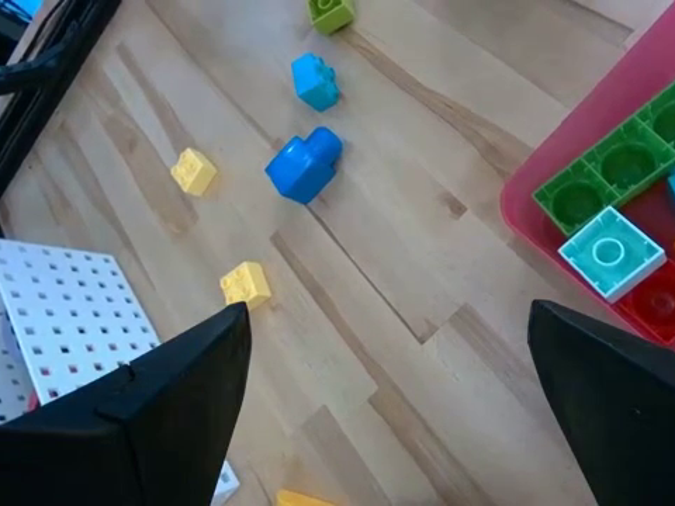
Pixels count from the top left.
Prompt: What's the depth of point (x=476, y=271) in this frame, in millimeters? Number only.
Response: 296

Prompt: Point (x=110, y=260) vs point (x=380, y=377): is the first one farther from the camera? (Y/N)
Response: Y

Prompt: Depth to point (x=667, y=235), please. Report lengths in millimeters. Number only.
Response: 240

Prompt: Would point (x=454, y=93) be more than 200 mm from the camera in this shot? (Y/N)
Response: Y

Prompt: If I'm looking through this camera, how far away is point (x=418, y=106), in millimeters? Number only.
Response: 336

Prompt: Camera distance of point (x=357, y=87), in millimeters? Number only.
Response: 366

